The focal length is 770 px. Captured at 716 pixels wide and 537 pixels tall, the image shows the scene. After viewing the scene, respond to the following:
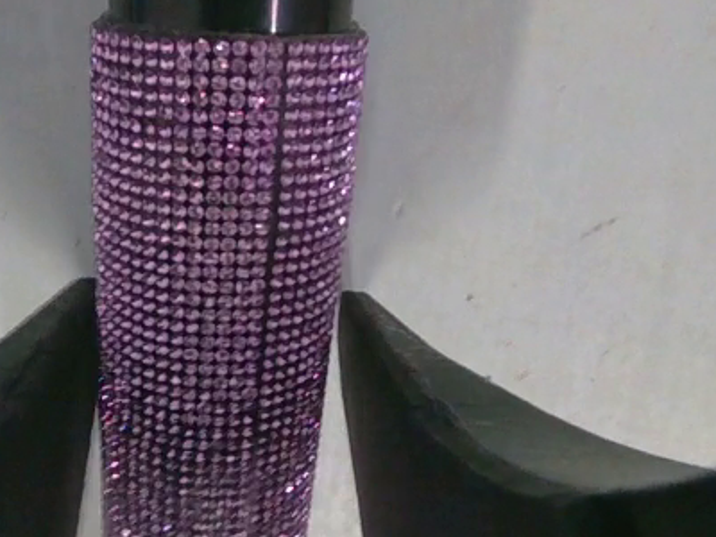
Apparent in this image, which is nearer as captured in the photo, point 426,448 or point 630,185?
point 426,448

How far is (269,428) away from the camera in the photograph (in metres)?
0.126

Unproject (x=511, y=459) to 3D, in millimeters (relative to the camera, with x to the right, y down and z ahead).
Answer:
(14, 17, 75)

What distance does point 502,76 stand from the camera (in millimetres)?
145

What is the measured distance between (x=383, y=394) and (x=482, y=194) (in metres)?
0.053

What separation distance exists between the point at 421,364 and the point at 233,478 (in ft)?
0.133

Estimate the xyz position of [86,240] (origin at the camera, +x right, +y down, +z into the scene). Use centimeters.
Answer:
(-5.3, -0.5, 14.5)

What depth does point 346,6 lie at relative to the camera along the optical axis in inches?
4.36

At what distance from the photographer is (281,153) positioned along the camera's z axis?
107mm

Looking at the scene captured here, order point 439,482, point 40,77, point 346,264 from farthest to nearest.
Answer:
point 346,264
point 40,77
point 439,482

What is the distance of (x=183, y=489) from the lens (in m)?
0.126

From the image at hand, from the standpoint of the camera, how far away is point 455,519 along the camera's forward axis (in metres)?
0.084

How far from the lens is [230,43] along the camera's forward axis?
9.8cm

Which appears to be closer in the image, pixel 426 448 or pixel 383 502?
pixel 426 448

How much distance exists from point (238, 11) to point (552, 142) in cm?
7.4

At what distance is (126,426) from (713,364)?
121mm

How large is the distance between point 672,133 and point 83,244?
114 millimetres

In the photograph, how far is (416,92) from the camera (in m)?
0.143

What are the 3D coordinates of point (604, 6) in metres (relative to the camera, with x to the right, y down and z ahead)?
(0.043, -0.047, 0.143)

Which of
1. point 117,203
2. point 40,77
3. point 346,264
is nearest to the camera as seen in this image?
point 117,203

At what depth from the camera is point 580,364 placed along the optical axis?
170 millimetres

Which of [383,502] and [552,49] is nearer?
[383,502]

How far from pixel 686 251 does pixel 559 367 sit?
0.110 ft
